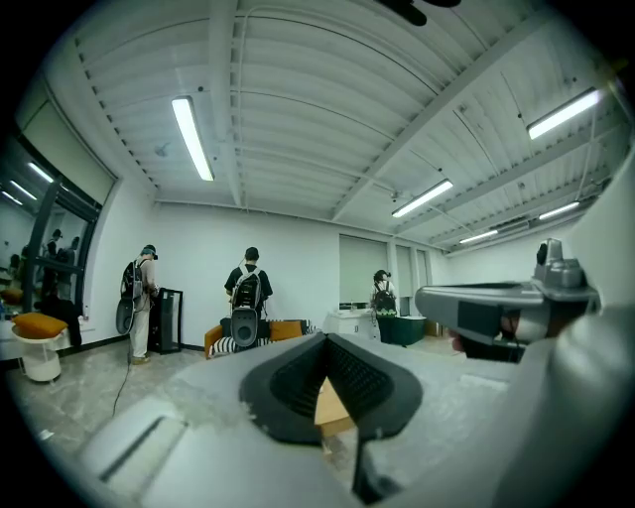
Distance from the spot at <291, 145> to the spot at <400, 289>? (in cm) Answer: Just about 391.0 cm.
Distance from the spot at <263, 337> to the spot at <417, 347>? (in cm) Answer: Just about 292.0 cm.
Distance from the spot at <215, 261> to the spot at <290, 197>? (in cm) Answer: Just about 178.2 cm.
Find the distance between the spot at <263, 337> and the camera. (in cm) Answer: 217.4 cm.
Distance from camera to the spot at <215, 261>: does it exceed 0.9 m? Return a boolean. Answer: True
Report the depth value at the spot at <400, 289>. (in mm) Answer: It's about 3645 mm away.
